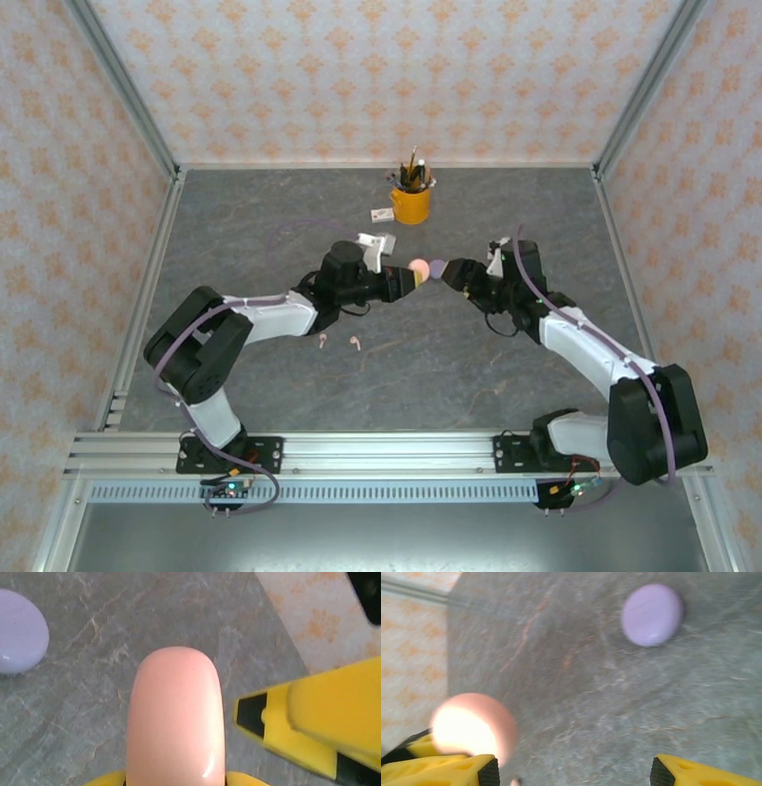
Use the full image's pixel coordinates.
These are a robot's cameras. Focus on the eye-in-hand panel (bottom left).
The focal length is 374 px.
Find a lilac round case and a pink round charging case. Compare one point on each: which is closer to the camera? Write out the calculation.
Lilac round case: at (2, 630), depth ≈ 19.7 cm
Pink round charging case: at (176, 746), depth ≈ 6.8 cm
Compare the depths: 6.8 < 19.7
Closer to the camera: pink round charging case
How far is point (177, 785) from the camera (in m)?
0.07
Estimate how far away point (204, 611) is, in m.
0.41
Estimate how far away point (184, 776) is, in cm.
6.7
